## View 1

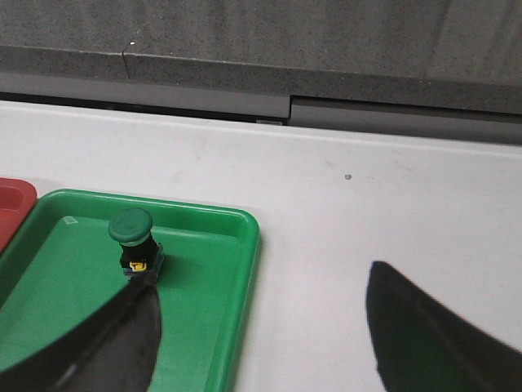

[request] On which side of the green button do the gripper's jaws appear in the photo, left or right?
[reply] right
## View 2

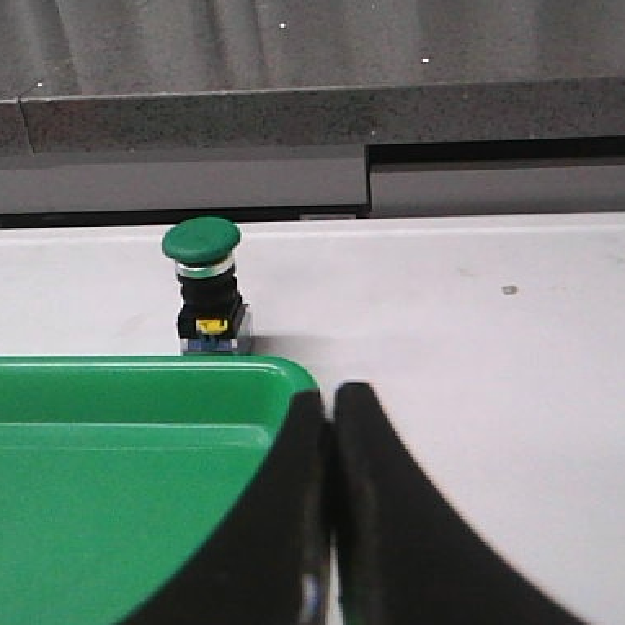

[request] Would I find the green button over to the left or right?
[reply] left
